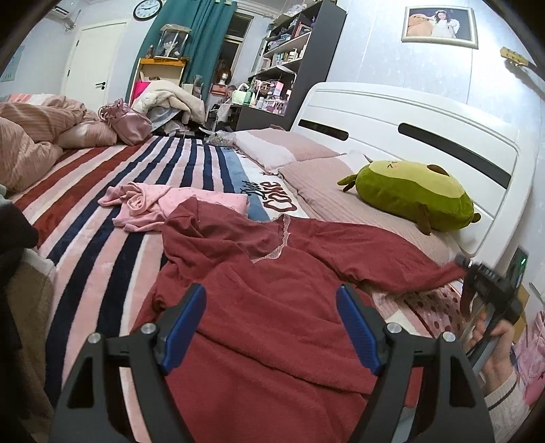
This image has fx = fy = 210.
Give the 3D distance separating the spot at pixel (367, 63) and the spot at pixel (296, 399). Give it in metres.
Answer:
They're about 1.620 metres apart.
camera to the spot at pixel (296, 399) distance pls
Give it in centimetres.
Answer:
It's roughly 15.4 centimetres from the lens.
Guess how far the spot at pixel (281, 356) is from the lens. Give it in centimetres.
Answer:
About 19.7 centimetres from the camera.
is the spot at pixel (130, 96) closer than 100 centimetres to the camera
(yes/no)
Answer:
no
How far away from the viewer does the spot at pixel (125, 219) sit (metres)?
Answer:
I'd estimate 0.311 metres.
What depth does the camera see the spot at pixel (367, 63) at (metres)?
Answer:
It's roughly 0.943 metres from the lens.
